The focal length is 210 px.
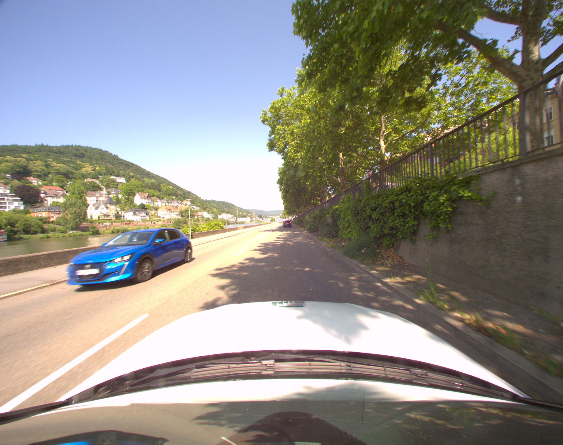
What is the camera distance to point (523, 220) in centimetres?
307

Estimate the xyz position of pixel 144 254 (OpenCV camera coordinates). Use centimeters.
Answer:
(-414, 97, 620)

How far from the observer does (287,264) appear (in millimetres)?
6719

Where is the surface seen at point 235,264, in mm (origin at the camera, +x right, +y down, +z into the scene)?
(-1634, 1394, 6827)

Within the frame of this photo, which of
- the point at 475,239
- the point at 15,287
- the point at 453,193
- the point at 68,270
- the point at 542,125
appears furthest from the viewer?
the point at 68,270

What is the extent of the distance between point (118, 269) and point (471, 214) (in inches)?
342

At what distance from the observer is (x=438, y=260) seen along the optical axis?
15.9 ft

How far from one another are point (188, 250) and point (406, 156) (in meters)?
8.31

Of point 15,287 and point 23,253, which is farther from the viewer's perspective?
point 23,253

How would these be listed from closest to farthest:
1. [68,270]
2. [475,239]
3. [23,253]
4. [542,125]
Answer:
1. [542,125]
2. [475,239]
3. [68,270]
4. [23,253]

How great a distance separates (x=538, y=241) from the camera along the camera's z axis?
2867 mm

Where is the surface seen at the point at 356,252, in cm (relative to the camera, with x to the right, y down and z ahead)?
(243, 107, 722)

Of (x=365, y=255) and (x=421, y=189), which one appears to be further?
(x=365, y=255)

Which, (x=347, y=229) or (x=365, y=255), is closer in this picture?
(x=365, y=255)

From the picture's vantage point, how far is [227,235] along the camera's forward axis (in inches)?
938

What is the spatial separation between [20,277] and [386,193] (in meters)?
11.9

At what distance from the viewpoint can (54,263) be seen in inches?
346

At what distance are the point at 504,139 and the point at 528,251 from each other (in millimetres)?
1778

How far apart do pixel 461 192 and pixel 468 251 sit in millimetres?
1107

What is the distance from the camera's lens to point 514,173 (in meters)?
3.16

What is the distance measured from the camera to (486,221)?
3.64 m

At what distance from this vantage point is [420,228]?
546cm

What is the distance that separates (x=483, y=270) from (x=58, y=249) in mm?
14250
